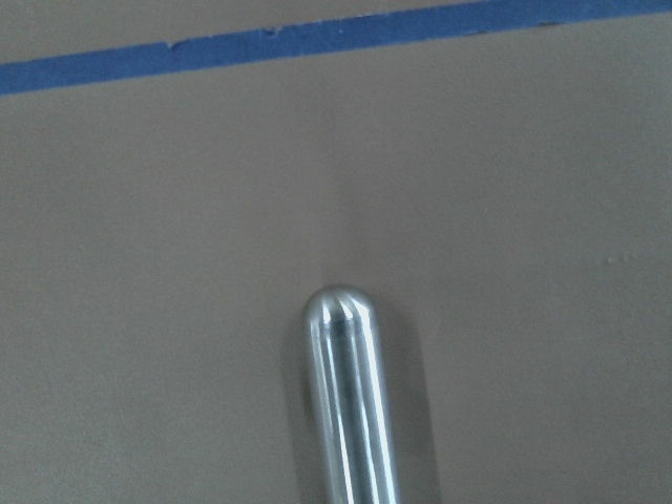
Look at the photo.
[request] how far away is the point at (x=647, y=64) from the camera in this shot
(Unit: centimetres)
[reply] 15.6 centimetres from the camera.
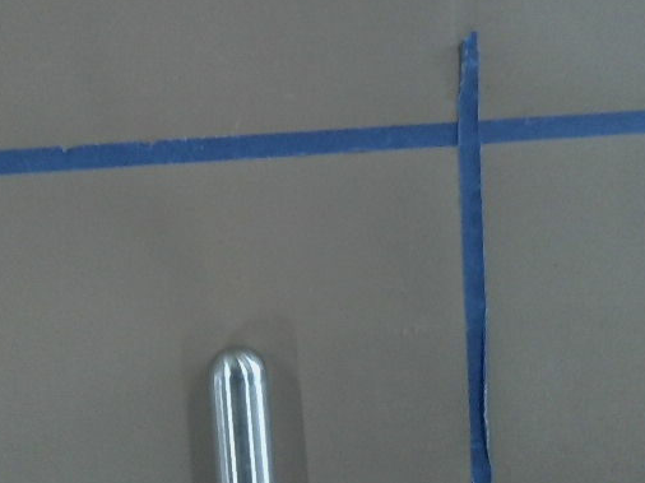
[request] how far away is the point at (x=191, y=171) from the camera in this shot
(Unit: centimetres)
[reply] 24.2 centimetres from the camera.
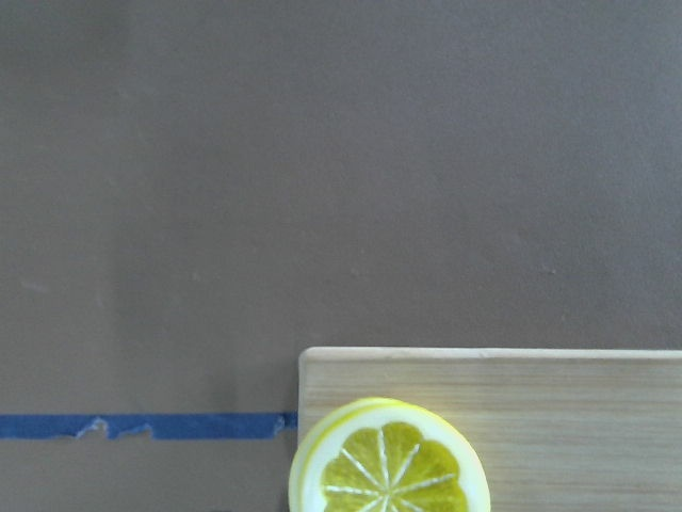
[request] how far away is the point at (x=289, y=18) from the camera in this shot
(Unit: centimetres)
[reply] 21.5 centimetres from the camera.
